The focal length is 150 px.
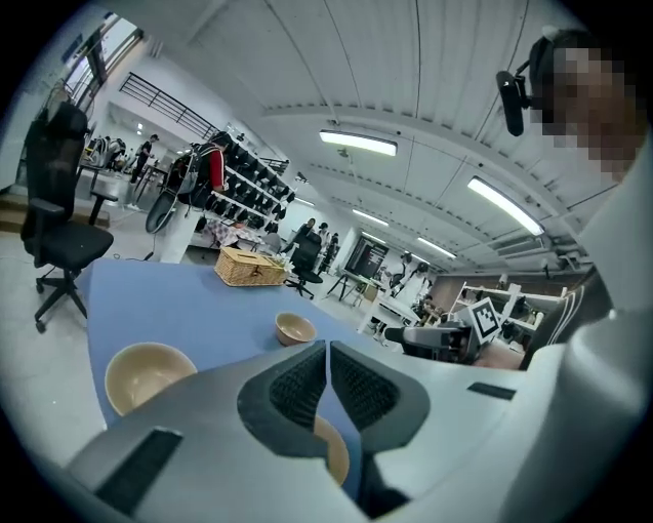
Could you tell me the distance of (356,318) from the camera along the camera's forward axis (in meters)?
3.061

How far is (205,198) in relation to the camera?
1.302 meters

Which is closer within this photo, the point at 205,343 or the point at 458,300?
the point at 205,343

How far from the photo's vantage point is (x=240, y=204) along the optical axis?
2409mm

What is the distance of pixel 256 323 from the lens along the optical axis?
390 mm

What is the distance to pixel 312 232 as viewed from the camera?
286.7 centimetres

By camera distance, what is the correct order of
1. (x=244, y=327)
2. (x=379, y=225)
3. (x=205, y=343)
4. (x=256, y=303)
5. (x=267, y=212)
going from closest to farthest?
(x=205, y=343) → (x=244, y=327) → (x=256, y=303) → (x=267, y=212) → (x=379, y=225)

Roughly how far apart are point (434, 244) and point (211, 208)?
520.4 centimetres

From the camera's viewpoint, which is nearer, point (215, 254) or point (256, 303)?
point (256, 303)

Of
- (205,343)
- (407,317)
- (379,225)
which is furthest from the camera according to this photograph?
(379,225)

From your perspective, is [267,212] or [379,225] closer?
[267,212]

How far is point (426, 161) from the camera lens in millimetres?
1890

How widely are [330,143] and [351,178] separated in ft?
3.652

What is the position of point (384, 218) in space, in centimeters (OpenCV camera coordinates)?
(171.1, -125.2, 431.1)

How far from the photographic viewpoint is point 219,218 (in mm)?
2078

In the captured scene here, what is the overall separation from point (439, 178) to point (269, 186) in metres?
3.094

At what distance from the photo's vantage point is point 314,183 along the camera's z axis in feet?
14.464

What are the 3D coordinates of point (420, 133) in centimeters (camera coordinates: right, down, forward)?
(110.5, -150.2, 135.3)

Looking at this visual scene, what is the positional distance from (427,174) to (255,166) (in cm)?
292.9

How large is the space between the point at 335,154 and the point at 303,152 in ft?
3.215

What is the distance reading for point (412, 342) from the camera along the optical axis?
0.202 metres

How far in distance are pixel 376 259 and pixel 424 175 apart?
8.695 feet

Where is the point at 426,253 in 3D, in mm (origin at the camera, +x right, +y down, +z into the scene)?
(3092, -245, 4297)
